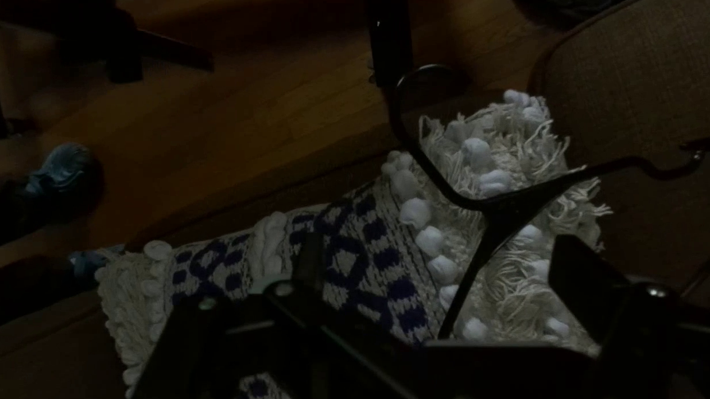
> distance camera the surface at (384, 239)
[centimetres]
27.9 cm
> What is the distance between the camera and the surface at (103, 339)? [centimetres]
52.7 cm
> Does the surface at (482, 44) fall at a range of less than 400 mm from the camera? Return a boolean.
false
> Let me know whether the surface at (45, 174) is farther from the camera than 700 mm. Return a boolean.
true
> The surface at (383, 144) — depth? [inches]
16.2 in
